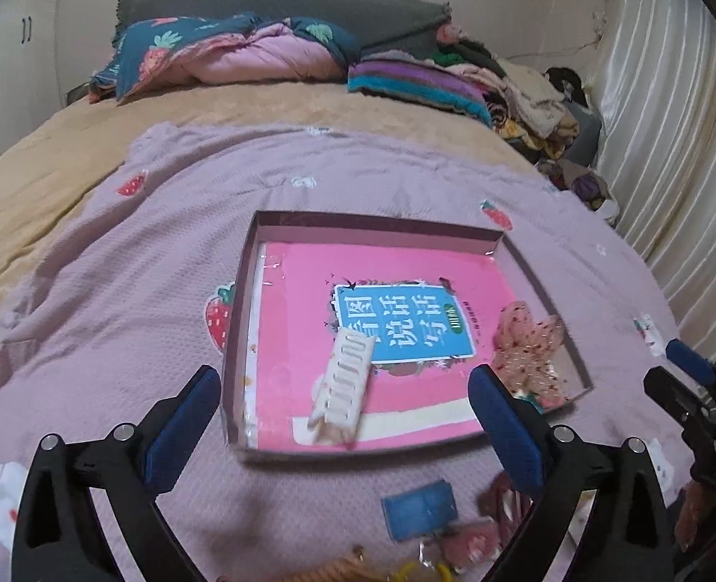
What's the depth to the surface at [193, 397] in cm? Format: JSON
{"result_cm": 8.5}
What's the depth to the surface at [420, 475] in cm? Format: JSON
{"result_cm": 18.2}
What's the depth to the surface at [573, 358] in cm? Format: JSON
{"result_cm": 24.4}
